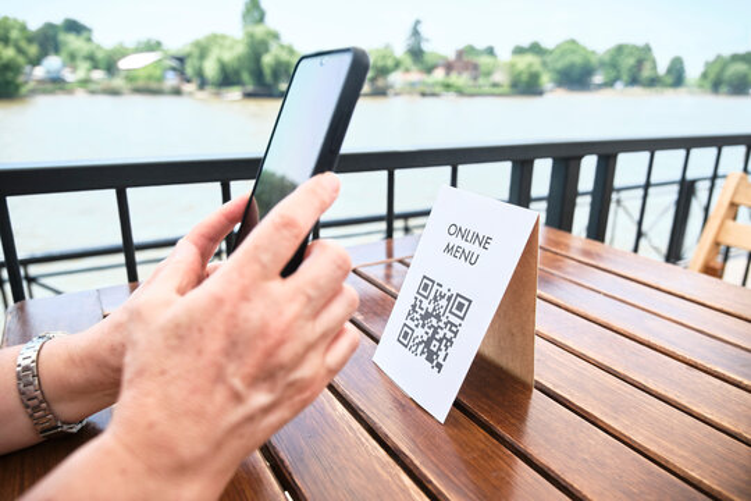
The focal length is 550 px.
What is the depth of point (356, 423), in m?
0.376
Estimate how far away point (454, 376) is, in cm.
38.4
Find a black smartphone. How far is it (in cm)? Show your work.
Pixel: (308, 131)
Edges: (235, 248), (349, 48)
Size in the image = √((349 - 235)² + (248 - 48)²) = 230 px
Physical size ≈ 13.0 cm
Depth = focal length · physical size / size in the image = 550 · 13.0 / 230 = 31.1 cm
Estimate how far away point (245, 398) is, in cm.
24.2
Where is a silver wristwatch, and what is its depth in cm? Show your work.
Pixel: (35, 391)
Edges: (27, 343), (50, 437)
Size in the image = √((50 - 27)² + (437 - 343)²) = 97 px
Physical size ≈ 6.1 cm
Depth = focal length · physical size / size in the image = 550 · 6.1 / 97 = 34.6 cm
